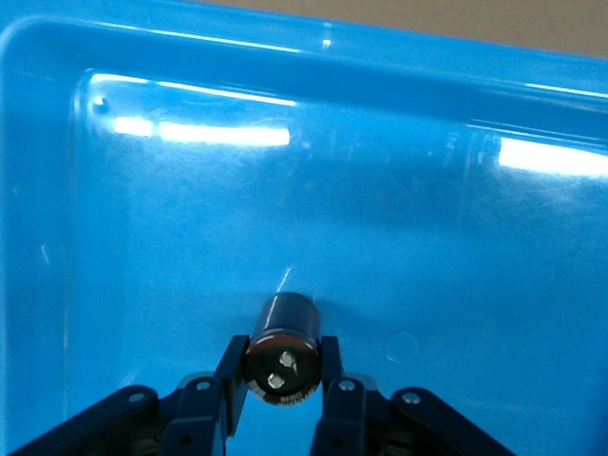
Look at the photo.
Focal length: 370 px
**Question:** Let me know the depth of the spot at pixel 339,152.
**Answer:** 165 mm

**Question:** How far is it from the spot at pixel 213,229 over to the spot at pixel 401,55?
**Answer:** 109 mm

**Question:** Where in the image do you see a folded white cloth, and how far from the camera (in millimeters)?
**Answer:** Not in view

